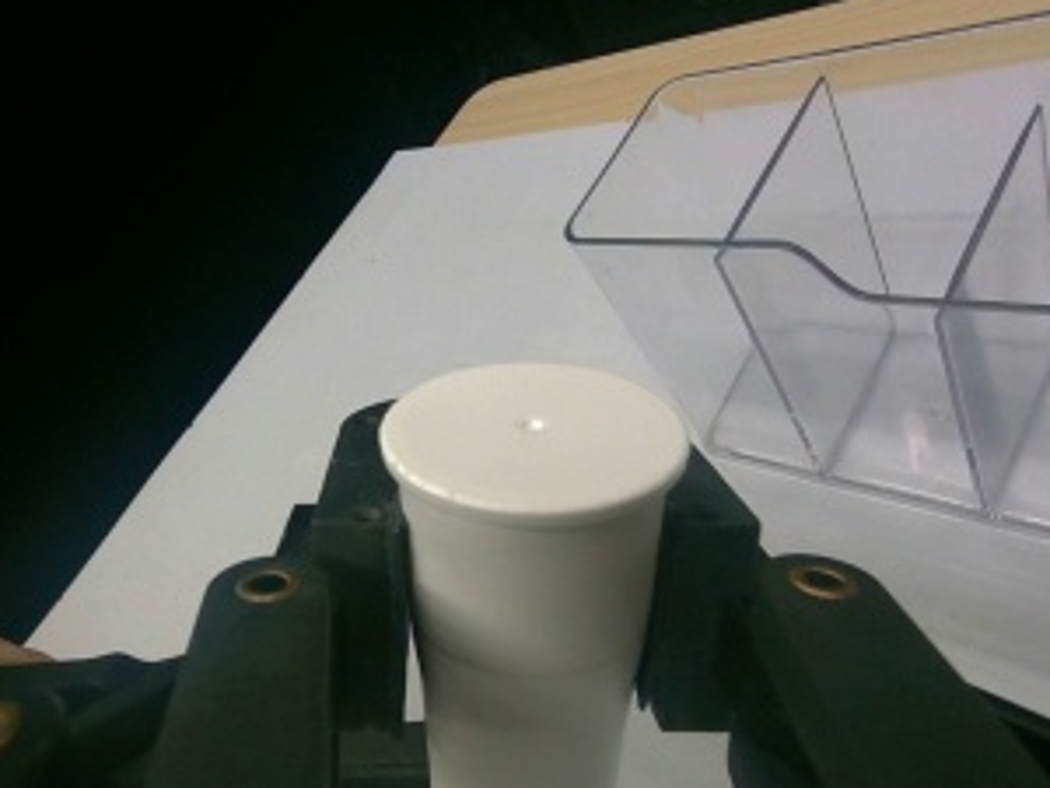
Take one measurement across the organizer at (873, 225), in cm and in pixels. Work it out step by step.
Actual size: about 11.5 cm
Edges: (873, 47), (873, 492)
Apparent size = 492 - 47 = 445 px
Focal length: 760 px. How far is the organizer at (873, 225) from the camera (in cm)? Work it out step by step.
Depth = focal length * actual size / apparent size = 760 * 11.5 / 445 = 19.6 cm
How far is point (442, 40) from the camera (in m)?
1.299
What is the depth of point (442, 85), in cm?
131.4
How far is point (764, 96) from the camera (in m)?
0.193
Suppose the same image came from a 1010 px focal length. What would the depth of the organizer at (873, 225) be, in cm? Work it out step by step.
Depth = focal length * actual size / apparent size = 1010 * 11.5 / 445 = 26.1 cm
